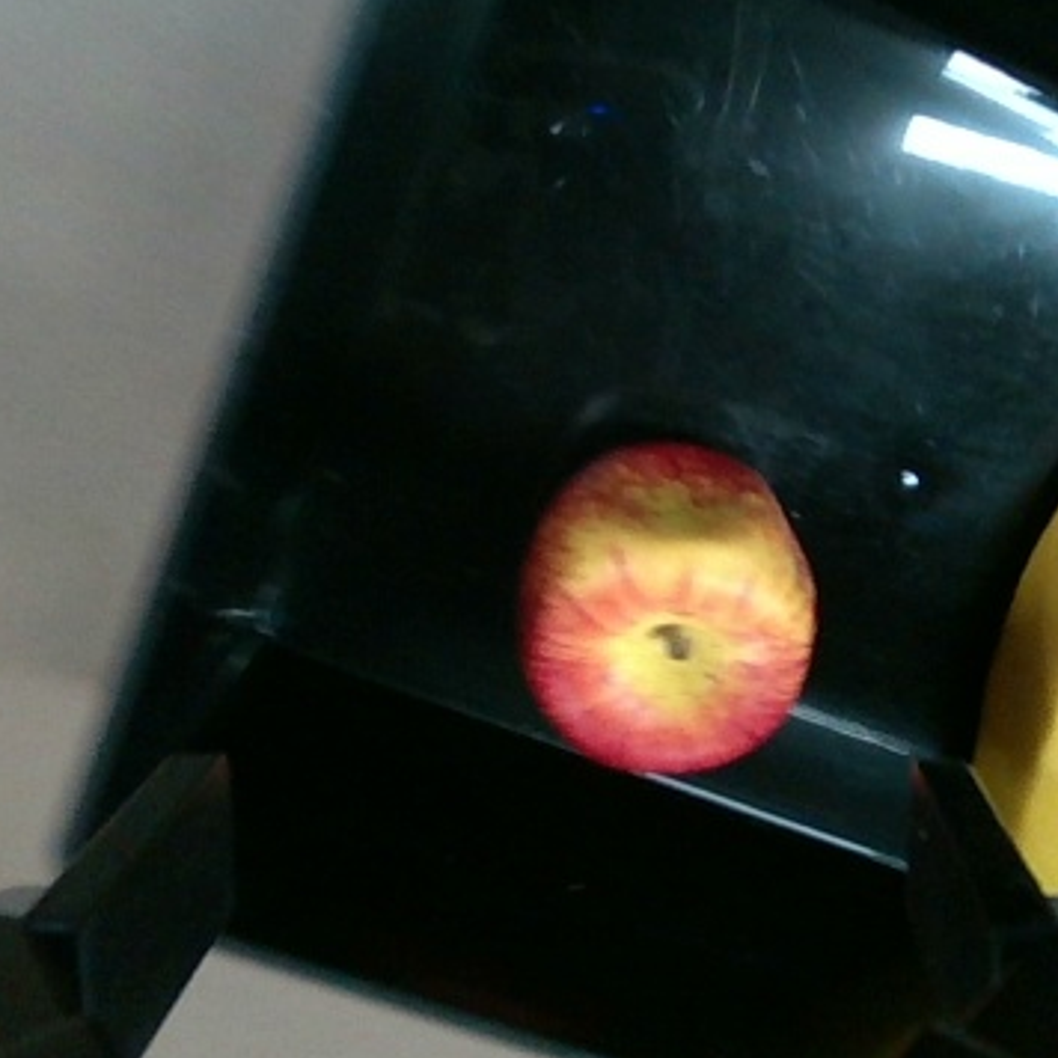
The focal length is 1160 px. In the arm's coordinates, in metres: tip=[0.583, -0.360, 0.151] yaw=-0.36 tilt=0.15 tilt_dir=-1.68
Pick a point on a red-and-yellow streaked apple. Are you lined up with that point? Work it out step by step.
Red-and-yellow streaked apple: pixel (670, 604)
Spot straight below the gripper: (579, 570)
Error right in the image ≈ 0.020 m
Error up in the image ≈ -0.007 m
Image right, in the arm's axes = (cos(yaw), sin(yaw)) = (cos(-0.36), sin(-0.36)) = (0.936, -0.352)
Image up, in the arm's axes = (-sin(yaw), cos(yaw)) = (0.352, 0.936)
Move = error right × image right + error up × image up = 0.020 × (0.936, -0.352) + (-0.007) × (0.352, 0.936) = (0.016, -0.014) m
Target = tip + move = (0.583, -0.360) + (0.016, -0.014) = (0.599, -0.374) m
Length of the move = √(0.016² + (-0.014)²) = 0.021 m
Lined up (within 0.02 m)? 0.021 ≥ 0.02, so no
